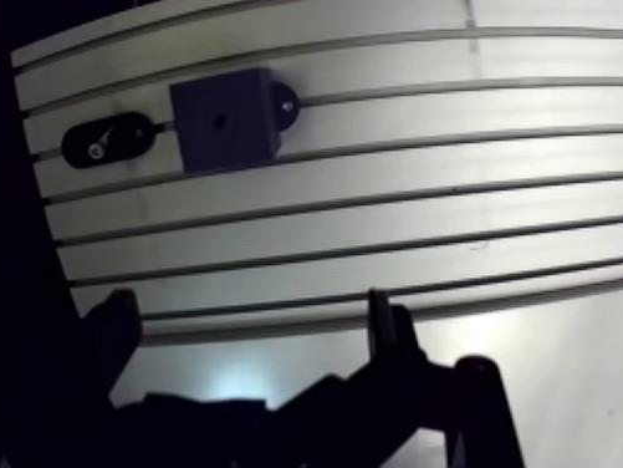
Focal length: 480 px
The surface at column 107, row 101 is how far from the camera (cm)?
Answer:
43.4 centimeters.
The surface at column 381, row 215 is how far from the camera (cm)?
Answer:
45.7 centimeters.
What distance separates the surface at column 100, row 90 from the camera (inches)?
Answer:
17.3 inches.
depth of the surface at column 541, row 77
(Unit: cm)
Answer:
40.7 centimeters.
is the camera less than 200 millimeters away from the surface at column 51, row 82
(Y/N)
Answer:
N.
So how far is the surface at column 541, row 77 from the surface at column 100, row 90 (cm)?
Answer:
44.0 centimeters.
